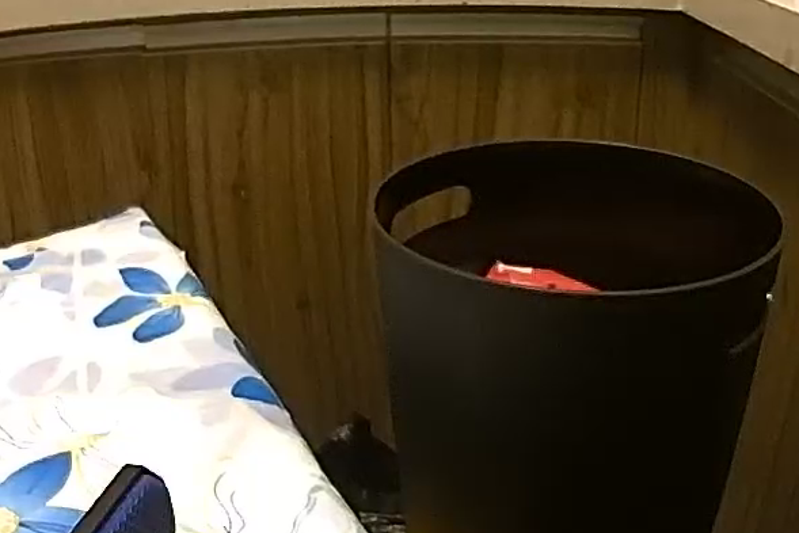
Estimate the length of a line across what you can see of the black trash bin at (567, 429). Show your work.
Real size ≈ 18.6 cm
Edges: (394, 418), (741, 418)
Size in the image = 741 − 394 = 347 px
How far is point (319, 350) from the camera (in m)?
1.07
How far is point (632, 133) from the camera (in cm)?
99.3
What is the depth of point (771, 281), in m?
0.40
